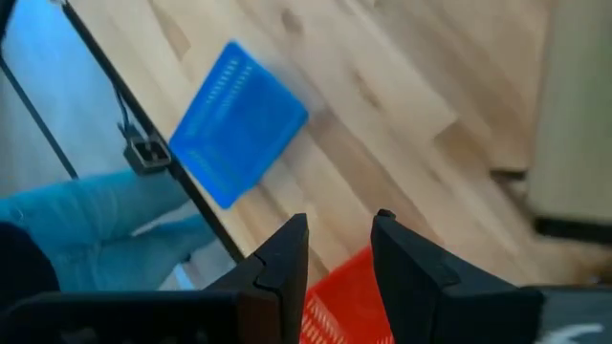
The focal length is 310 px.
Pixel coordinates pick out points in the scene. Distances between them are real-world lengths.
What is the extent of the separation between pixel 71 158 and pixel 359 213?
203.4 centimetres

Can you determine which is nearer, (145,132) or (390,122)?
(390,122)

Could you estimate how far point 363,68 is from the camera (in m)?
0.328

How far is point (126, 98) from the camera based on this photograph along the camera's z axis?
474mm

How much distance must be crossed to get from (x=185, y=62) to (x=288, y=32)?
0.161 meters

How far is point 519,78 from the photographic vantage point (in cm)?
27.5

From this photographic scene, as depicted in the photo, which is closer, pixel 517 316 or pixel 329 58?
pixel 517 316

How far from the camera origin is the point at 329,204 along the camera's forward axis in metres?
0.367

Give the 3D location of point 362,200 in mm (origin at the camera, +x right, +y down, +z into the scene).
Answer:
(58, 31, 350)

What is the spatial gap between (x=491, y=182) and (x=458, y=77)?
10.5 cm

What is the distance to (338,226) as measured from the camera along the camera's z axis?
14.41 inches

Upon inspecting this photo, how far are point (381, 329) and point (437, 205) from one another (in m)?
0.162

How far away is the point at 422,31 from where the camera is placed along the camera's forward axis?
0.986 feet

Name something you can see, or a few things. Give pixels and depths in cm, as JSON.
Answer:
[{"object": "loose red basket", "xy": [345, 292], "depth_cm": 37.2}]

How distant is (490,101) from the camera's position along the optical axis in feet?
0.941

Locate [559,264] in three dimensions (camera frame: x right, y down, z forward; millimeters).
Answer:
(230, 85, 284)

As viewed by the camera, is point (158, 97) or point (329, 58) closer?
point (329, 58)

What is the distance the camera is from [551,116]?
15.4cm
